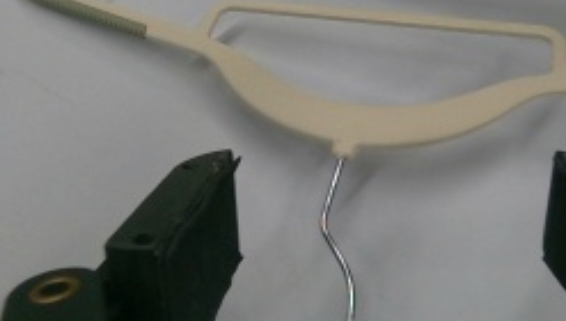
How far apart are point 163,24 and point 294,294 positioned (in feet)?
0.481

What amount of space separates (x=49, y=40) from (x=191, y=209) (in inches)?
7.93

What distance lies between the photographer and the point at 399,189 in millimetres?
192

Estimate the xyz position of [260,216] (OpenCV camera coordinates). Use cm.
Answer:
(-0.8, 2.1, 19.0)

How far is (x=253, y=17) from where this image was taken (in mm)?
250

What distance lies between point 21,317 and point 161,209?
0.024 m

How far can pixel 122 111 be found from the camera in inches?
8.72

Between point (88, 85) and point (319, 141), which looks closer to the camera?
point (319, 141)

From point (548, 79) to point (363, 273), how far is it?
0.115 metres

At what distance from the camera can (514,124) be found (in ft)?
0.675

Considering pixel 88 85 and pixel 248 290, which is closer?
pixel 248 290

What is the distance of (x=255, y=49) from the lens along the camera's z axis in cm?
23.8

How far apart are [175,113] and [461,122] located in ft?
0.397

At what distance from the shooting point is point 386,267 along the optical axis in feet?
0.576

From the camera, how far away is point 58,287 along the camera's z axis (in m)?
0.072

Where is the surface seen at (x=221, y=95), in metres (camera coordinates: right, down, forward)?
(-0.026, -0.029, 0.222)

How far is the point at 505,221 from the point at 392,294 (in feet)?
0.175

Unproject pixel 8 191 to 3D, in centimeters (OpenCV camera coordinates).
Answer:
(-10.4, 1.2, 20.3)

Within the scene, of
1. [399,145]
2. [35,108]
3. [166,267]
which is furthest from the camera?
[35,108]

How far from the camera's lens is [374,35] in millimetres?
240

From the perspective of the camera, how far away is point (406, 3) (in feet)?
0.825

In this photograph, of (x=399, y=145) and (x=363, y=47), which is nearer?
(x=399, y=145)

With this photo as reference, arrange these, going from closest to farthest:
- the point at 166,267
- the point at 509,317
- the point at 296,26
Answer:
1. the point at 166,267
2. the point at 509,317
3. the point at 296,26
